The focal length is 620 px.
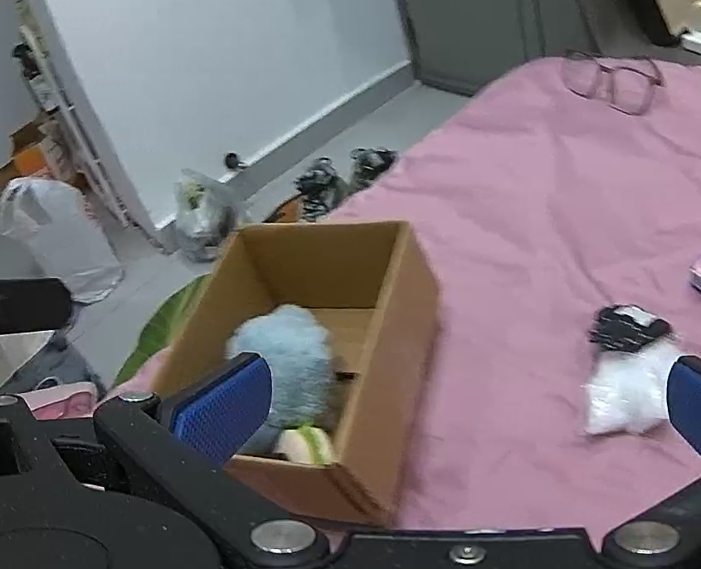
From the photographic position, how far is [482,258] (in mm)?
527

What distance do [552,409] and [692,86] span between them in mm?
429

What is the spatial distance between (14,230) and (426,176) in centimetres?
113.9

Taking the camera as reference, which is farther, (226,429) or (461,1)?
(461,1)

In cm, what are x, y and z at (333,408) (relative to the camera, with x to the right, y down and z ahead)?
(-1.4, 9.1, 45.0)

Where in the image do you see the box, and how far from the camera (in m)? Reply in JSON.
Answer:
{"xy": [398, 316], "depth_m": 0.406}

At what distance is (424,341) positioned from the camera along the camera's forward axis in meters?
0.44

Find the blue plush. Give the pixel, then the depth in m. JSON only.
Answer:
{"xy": [281, 349], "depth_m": 0.419}

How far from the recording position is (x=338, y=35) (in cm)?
162.6

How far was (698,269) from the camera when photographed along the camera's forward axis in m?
0.41

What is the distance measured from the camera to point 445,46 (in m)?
1.68

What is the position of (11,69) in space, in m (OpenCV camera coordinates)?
(-1.409, -0.794, 2.119)

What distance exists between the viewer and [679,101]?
1.893 ft

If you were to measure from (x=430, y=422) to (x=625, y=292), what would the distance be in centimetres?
18.0

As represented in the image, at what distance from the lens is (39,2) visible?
1162 mm

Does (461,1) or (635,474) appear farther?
(461,1)

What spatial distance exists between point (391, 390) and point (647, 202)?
294 mm

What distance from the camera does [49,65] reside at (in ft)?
4.67

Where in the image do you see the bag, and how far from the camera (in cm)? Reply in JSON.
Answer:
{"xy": [624, 391], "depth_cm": 35.6}

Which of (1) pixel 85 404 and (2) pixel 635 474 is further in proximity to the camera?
(1) pixel 85 404
